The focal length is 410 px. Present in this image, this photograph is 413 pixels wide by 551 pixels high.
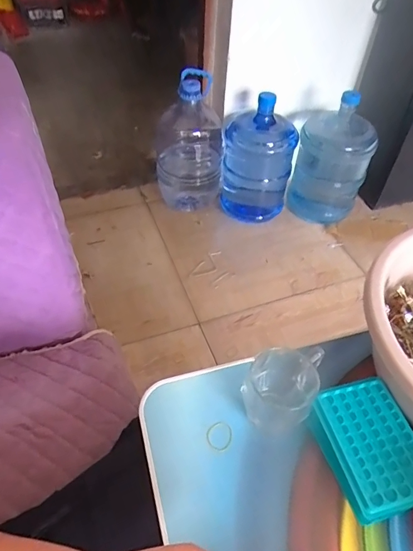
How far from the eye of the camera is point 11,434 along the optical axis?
1.724ft

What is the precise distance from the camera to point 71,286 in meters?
0.598

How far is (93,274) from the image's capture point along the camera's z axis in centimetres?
126.1

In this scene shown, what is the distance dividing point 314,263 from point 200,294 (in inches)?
15.92

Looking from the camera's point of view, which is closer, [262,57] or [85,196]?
[262,57]

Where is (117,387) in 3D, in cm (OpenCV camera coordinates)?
(-13.3, 16.7, 60.4)

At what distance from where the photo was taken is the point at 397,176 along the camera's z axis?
145.4cm

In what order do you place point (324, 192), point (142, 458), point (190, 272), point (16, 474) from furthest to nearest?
1. point (324, 192)
2. point (190, 272)
3. point (16, 474)
4. point (142, 458)

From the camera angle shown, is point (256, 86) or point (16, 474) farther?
point (256, 86)

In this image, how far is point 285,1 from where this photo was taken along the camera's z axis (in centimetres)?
126.1

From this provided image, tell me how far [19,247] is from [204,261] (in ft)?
2.783

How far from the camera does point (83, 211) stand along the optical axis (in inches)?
58.76

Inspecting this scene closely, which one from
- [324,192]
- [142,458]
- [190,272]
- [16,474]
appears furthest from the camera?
[324,192]

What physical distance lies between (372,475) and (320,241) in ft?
3.630

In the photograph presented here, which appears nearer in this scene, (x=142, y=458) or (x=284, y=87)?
(x=142, y=458)

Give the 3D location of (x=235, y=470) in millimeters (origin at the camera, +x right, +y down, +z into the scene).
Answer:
(32, 213, 445)

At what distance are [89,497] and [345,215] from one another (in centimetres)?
133.5

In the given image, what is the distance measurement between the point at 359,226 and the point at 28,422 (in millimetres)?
1299

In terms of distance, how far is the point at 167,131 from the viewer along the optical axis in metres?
1.327

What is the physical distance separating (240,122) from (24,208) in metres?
0.970

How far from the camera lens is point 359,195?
5.045 ft

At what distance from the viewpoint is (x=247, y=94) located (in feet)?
4.565

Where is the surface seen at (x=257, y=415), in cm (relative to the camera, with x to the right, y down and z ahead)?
(5.8, 16.1, 46.5)
